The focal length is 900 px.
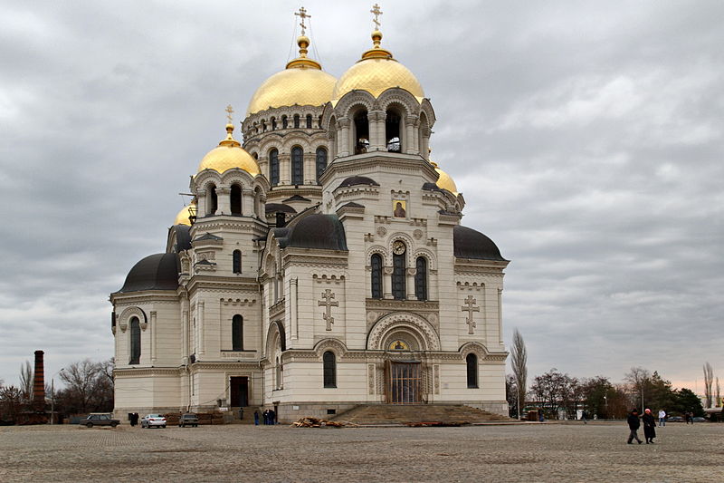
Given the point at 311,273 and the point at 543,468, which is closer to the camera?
the point at 543,468

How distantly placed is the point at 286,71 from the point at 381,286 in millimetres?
21645

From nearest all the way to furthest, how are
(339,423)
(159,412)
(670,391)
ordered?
(339,423) < (159,412) < (670,391)

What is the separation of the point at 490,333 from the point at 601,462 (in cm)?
2945

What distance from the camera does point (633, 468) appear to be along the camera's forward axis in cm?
1489

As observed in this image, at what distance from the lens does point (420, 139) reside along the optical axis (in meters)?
45.8

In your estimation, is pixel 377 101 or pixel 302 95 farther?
pixel 302 95

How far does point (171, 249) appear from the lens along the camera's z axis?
2327 inches

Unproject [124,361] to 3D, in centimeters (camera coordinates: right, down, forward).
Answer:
(-1420, 714, 5366)

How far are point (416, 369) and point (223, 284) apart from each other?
12.8 meters

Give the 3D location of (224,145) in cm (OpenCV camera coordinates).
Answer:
(-809, -566, 5300)

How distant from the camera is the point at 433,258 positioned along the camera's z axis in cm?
4416

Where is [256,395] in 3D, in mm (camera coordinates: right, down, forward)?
(-5817, 8488, 49531)

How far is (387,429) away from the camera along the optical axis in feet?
111

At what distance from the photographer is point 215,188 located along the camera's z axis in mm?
51156

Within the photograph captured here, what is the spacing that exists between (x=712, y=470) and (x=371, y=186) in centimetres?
2987

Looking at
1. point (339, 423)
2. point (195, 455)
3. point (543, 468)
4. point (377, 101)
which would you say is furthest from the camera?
point (377, 101)

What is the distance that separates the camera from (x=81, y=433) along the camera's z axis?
36.8 meters

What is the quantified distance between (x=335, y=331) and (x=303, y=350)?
1791 mm

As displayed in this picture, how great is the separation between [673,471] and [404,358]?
94.6ft

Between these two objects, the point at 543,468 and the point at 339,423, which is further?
the point at 339,423

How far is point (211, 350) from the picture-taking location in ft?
161

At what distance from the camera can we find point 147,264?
5556 centimetres
